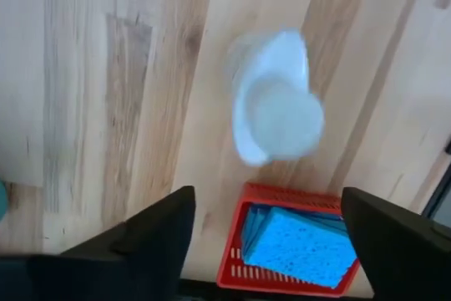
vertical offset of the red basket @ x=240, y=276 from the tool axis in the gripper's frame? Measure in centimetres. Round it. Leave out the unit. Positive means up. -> -18
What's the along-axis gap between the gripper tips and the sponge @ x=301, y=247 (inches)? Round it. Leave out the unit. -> 5
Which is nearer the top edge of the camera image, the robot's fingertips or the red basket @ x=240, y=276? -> the robot's fingertips
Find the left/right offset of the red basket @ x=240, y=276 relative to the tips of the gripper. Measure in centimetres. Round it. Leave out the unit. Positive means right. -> -2
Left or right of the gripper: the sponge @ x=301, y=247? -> right
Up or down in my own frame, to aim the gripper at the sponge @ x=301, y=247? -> down
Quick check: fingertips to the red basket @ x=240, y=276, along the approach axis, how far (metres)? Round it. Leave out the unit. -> 0.14
